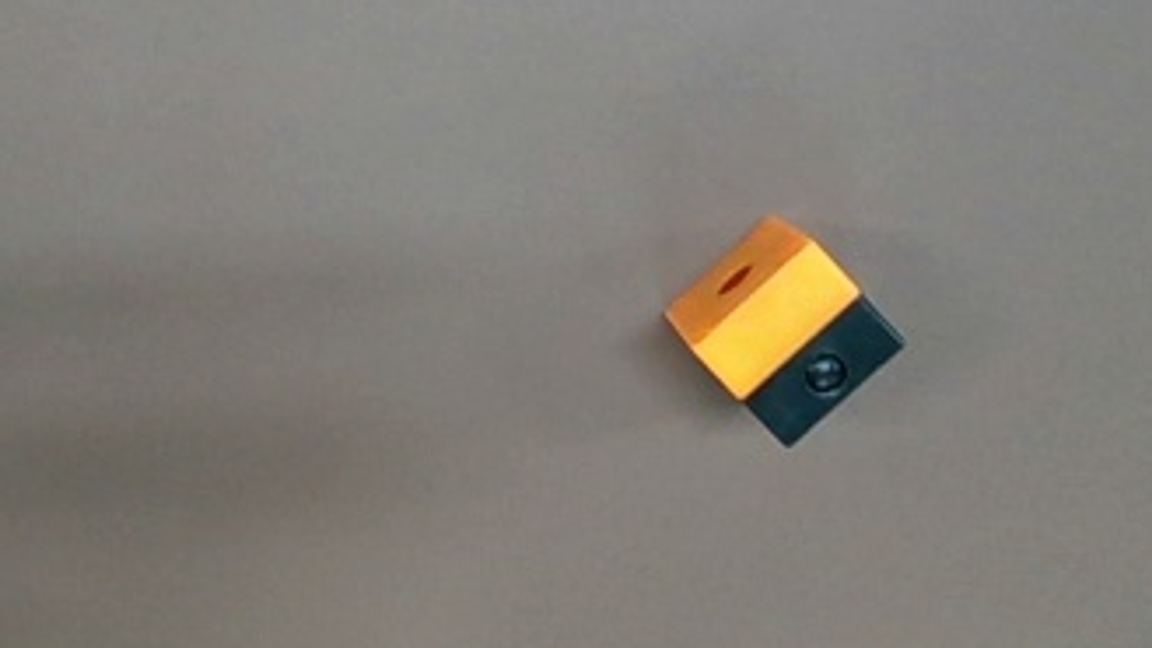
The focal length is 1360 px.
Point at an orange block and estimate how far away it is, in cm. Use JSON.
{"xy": [775, 288], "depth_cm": 59.0}
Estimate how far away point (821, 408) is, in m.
0.60
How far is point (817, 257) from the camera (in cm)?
58.8
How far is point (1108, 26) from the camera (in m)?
0.64
